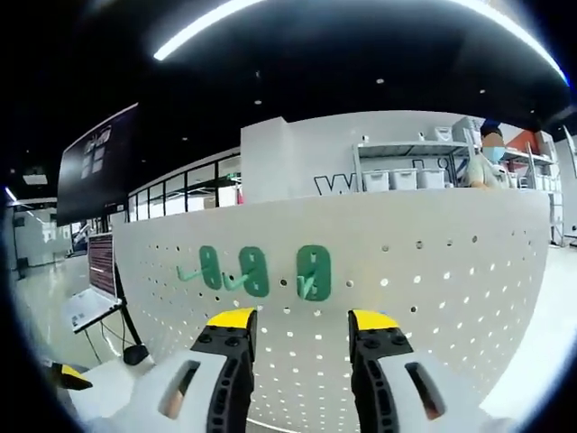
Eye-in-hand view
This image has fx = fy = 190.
how far is the spot at pixel (303, 277) from the white pegboard mounting plate at (433, 298) in real life
Give it in mm. A rough figure will do. Answer: Roughly 105 mm
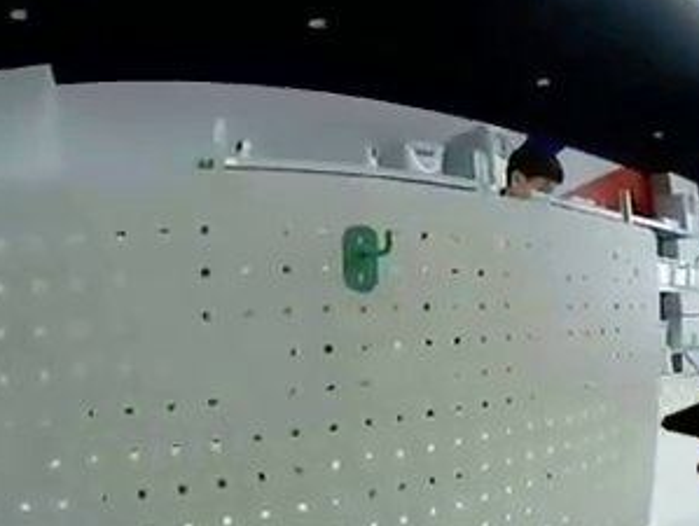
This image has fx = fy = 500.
how far is the spot at pixel (90, 106) from the white pegboard at (232, 433) in real life
Give it in mm. A rough figure will do. Answer: Roughly 2886 mm
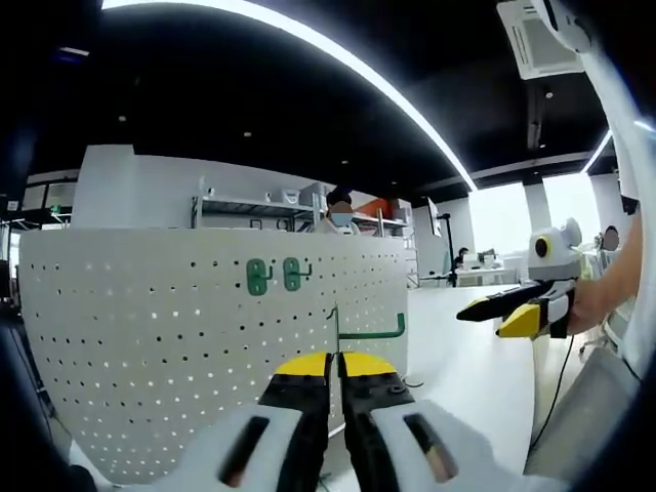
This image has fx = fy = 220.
how far is the spot at pixel (249, 223) from the spot at pixel (462, 221) in real life
Give it in mm. A rough figure will do. Answer: Roughly 5151 mm
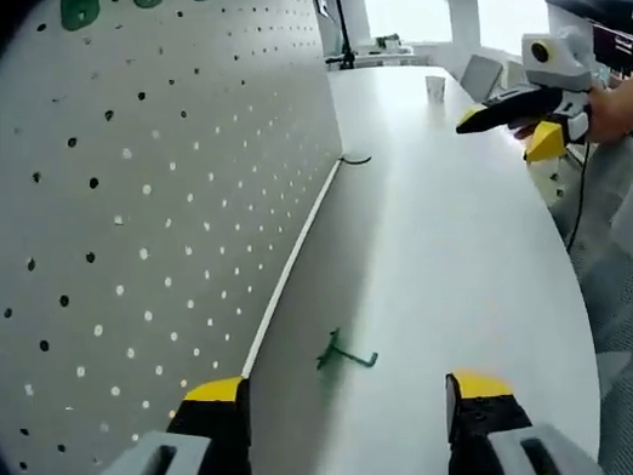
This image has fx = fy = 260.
how far is the pegboard at (136, 207) from the small green hook at (344, 355) in real life
Give it in mm. A rough figure will do. Answer: Roughly 194 mm
